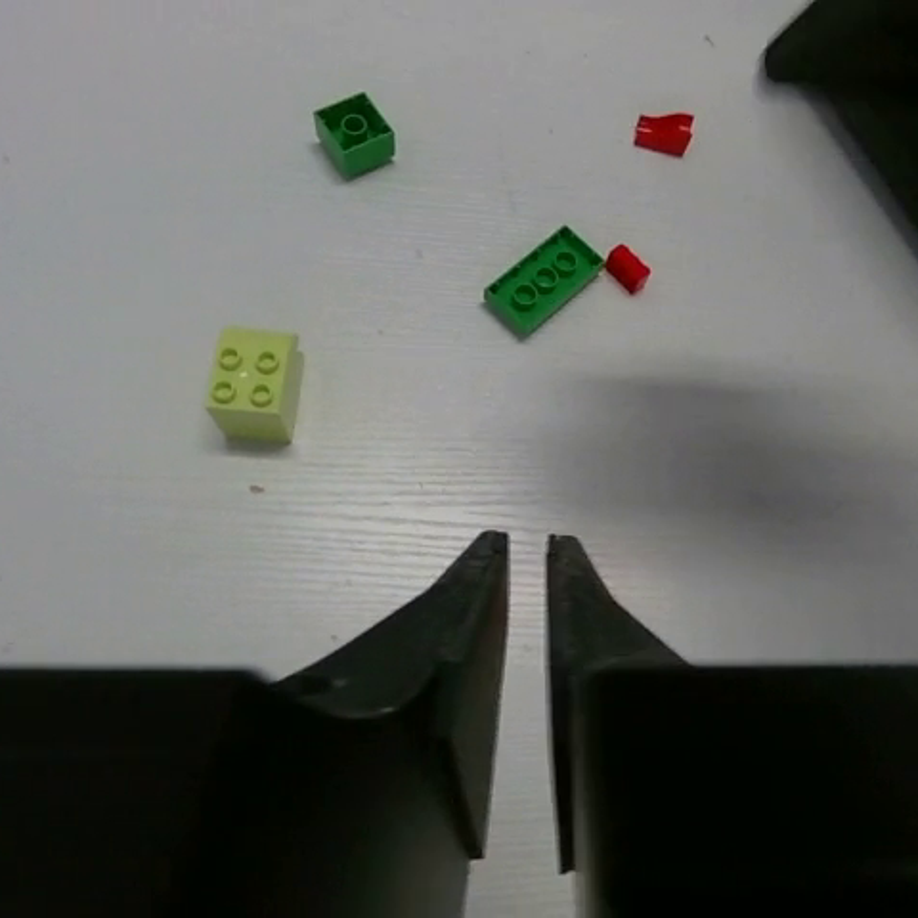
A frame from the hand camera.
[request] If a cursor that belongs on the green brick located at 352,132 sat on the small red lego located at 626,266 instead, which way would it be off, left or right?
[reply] Right.
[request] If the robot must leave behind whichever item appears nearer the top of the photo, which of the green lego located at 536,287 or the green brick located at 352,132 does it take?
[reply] The green lego.
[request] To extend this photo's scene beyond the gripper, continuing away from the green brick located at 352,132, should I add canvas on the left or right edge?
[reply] Right.
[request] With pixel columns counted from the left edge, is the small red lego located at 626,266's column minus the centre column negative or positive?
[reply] Positive.
